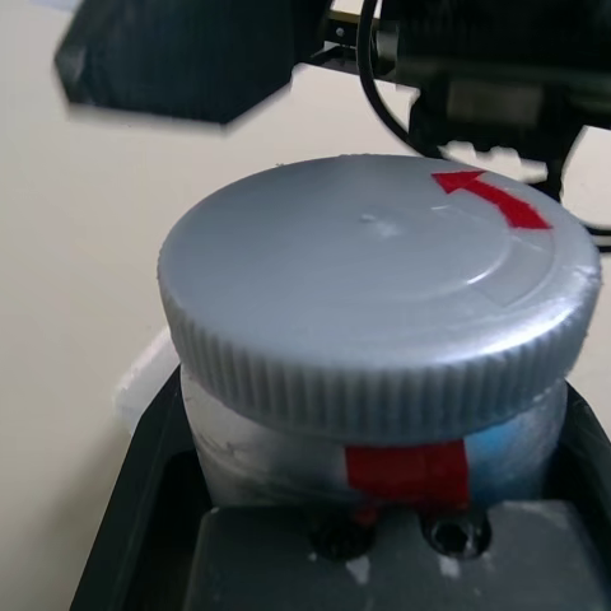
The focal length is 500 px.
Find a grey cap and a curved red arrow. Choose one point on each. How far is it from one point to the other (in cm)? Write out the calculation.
Grey cap: at (372, 299), depth ≈ 5.9 cm
Curved red arrow: at (522, 217), depth ≈ 7.4 cm
Difference across the image ≈ 2.7 cm
Depth difference = 7.4 - 5.9 = 1.5 cm
Distance = sqrt(difference across the image^2 + depth difference^2) = sqrt(2.7^2 + 1.5^2) = 3.1 cm
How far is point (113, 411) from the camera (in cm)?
20.9
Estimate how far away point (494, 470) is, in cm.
6.5
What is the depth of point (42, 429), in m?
0.200
